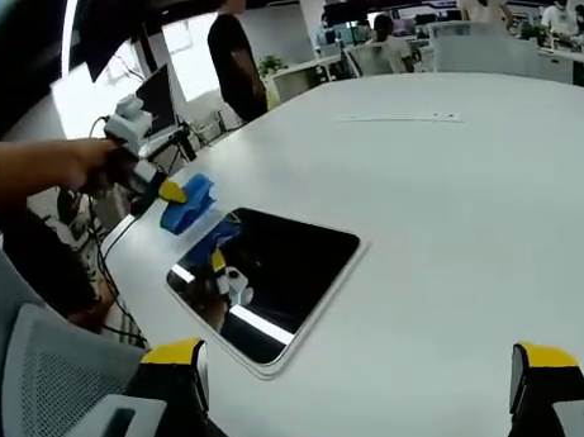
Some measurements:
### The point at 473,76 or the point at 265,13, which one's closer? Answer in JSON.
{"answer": "point at 473,76"}

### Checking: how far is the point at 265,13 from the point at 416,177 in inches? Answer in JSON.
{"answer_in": 236.9}

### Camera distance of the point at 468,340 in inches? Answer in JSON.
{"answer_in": 5.7}

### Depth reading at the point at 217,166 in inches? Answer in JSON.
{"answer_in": 24.9}

